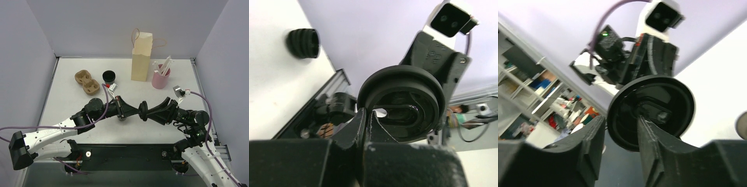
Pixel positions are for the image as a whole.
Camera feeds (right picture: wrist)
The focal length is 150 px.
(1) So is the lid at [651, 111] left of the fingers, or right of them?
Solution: I'm going with right.
